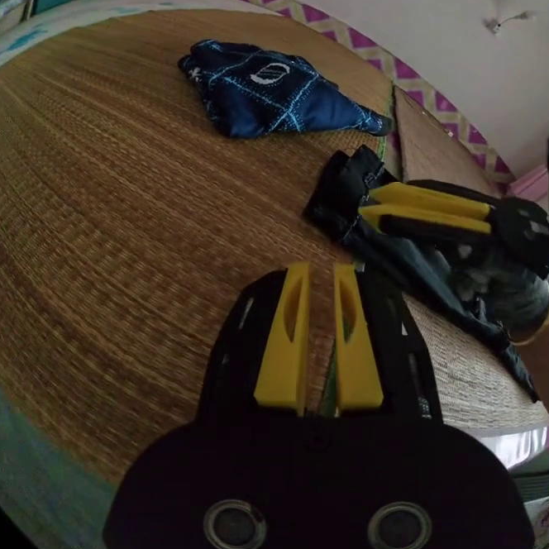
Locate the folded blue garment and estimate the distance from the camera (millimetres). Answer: [272, 94], 314 millimetres
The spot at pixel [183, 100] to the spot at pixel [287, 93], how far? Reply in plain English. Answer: Between the spot at pixel [183, 100] and the spot at pixel [287, 93], the distance is 183 millimetres.
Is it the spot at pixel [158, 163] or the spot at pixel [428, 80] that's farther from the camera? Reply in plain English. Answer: Of the spot at pixel [158, 163] and the spot at pixel [428, 80], the camera is farther from the spot at pixel [428, 80].
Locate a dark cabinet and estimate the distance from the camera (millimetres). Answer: This photo doesn't show any dark cabinet.
